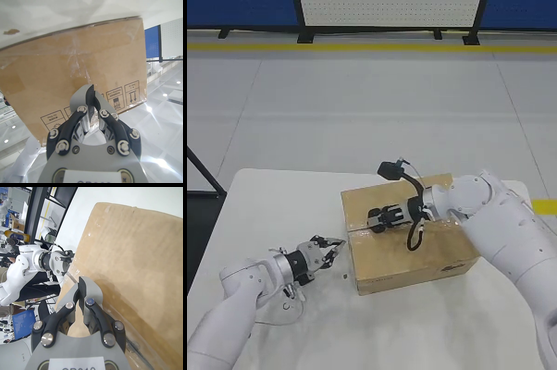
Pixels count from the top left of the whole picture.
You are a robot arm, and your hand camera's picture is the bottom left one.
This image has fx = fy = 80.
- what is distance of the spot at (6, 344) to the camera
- Close to 36.9 cm.
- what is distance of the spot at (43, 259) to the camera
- Close to 23.9 cm.
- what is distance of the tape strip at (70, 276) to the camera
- Close to 16.1 cm.
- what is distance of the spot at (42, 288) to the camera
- Close to 90.4 cm.
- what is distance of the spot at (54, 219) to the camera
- Close to 164.1 cm.
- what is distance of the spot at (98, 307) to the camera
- Close to 7.6 cm.
